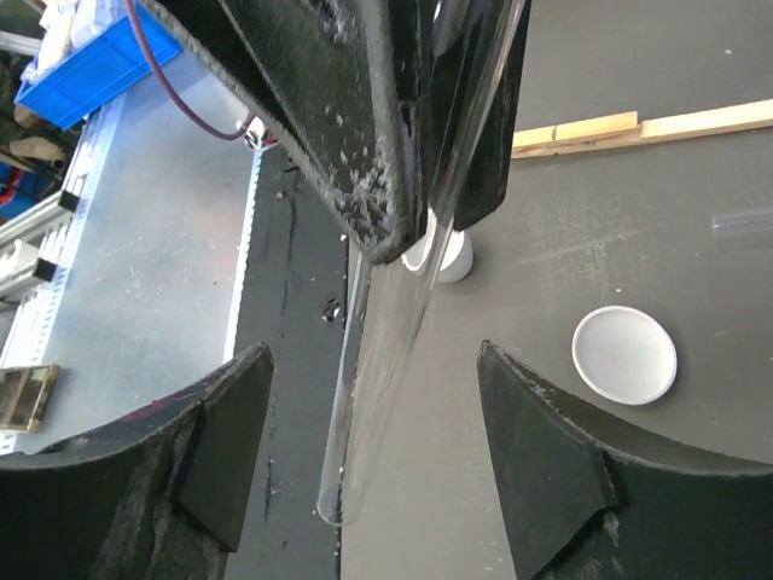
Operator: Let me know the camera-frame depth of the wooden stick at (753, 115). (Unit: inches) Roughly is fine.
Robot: approximately 10 inches
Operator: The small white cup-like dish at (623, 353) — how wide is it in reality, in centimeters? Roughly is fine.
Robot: approximately 5 centimeters
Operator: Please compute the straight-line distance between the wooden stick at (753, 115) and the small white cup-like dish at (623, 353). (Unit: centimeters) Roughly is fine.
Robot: approximately 15 centimeters
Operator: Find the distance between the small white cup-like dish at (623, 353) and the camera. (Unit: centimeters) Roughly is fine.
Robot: approximately 25 centimeters
